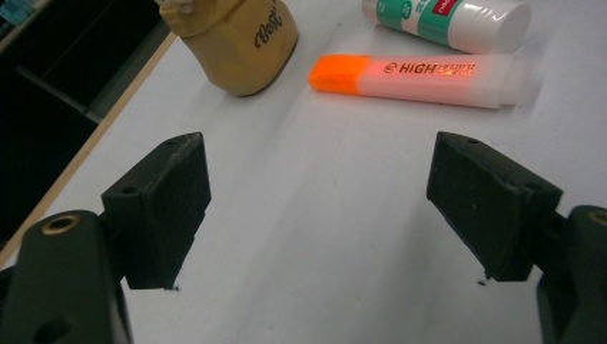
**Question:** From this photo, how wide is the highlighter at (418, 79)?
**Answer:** The true width of the highlighter at (418, 79) is 2.4 centimeters.

